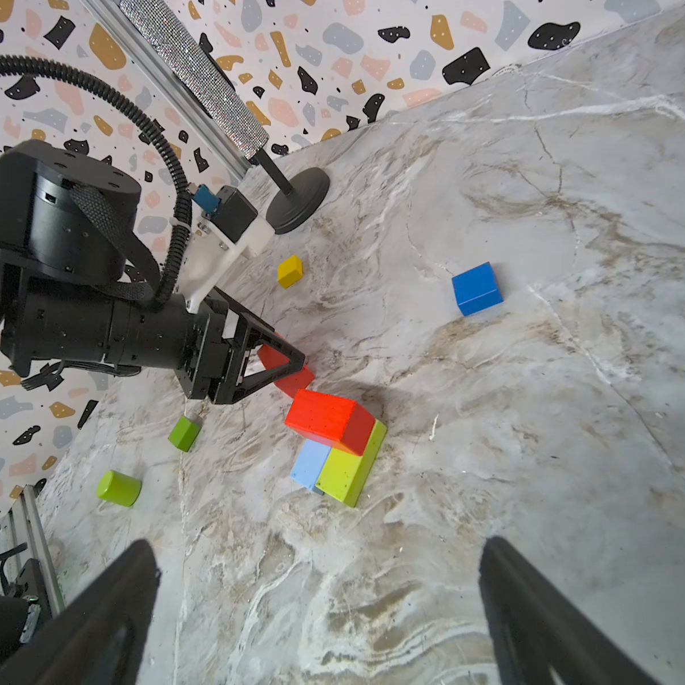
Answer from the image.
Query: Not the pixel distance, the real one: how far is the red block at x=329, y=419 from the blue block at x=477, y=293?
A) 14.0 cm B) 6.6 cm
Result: A) 14.0 cm
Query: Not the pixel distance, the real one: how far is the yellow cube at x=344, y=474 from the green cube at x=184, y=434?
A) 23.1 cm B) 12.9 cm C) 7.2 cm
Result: A) 23.1 cm
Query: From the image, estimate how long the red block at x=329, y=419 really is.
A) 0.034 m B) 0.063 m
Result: B) 0.063 m
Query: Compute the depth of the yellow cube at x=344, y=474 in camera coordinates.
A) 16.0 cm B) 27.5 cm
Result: B) 27.5 cm
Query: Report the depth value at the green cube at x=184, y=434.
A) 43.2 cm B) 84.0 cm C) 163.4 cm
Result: A) 43.2 cm
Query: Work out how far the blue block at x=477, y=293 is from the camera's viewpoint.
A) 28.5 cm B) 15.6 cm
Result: A) 28.5 cm
